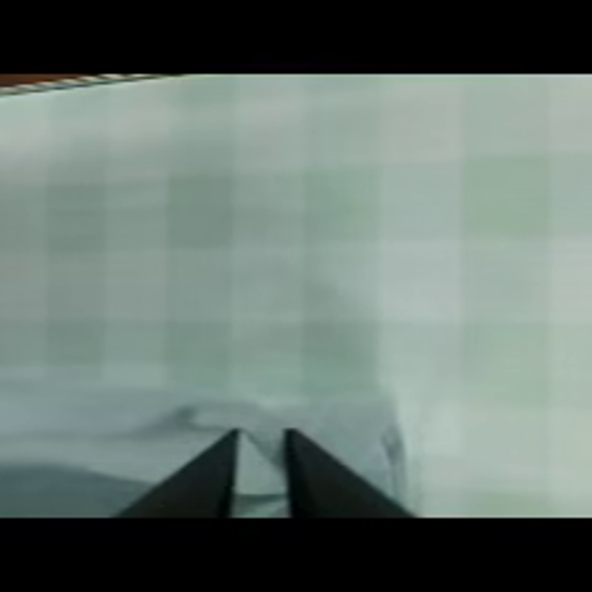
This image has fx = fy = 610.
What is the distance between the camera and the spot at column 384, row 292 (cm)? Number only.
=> 31.9
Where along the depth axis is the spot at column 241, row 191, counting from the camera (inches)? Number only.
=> 13.7
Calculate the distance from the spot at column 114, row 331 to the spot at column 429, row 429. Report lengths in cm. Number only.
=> 18.7
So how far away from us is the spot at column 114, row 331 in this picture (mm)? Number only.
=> 361
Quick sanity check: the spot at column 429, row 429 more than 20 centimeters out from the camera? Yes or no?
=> Yes
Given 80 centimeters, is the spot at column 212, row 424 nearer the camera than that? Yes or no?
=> Yes
